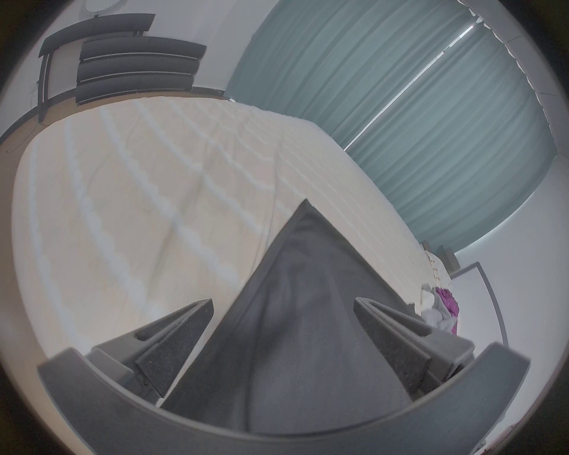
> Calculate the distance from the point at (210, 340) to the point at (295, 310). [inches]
The real-world distance between the point at (210, 340) and the point at (295, 310) is approximately 3.9 inches.
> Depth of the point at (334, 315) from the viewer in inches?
From where the picture was taken, the point at (334, 315) is about 7.7 inches away.
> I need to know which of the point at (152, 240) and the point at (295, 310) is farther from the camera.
Comparing how far the point at (152, 240) and the point at (295, 310) are from the camera, the farther is the point at (295, 310).
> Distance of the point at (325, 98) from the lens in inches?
The estimated depth of the point at (325, 98) from the camera is 46.1 inches.
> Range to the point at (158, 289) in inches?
The depth of the point at (158, 289) is 4.2 inches.
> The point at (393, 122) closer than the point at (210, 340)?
no
